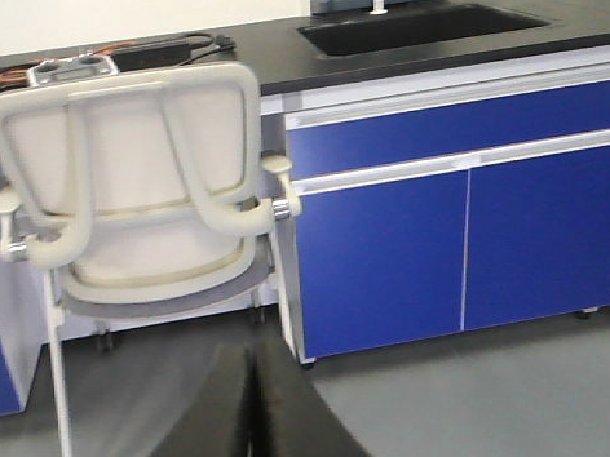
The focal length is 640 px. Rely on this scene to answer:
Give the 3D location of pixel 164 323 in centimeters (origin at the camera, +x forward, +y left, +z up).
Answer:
(183.4, 40.7, -27.7)

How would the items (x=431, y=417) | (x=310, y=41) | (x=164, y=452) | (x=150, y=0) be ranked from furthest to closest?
(x=150, y=0) > (x=310, y=41) > (x=431, y=417) > (x=164, y=452)

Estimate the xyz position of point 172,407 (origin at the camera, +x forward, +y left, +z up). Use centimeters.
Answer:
(151.9, 31.8, -43.0)

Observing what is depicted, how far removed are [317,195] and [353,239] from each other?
14.1cm

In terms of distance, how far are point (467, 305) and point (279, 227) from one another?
505 millimetres

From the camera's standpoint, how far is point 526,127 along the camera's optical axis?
1.392 meters

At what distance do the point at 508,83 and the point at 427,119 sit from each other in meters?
0.175

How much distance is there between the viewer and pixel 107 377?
163.6cm

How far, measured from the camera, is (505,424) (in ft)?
4.655

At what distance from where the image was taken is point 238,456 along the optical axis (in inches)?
3.11

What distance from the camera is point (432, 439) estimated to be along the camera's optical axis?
4.569ft

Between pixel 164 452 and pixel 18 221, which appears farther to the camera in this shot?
pixel 18 221

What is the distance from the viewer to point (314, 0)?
183.5 centimetres

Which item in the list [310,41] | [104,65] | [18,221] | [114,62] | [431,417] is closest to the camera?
[18,221]

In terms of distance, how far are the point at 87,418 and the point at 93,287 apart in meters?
0.505

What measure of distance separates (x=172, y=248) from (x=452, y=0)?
3.832 ft

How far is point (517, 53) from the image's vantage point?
1299 mm

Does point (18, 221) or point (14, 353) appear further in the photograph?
point (14, 353)

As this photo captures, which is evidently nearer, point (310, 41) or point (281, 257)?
point (281, 257)

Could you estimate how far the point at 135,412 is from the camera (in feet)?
4.958

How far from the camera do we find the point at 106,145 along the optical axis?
39.02 inches

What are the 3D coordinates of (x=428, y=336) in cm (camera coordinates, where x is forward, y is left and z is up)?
(159.3, -29.9, -26.2)

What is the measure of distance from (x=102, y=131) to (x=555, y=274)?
112.8cm
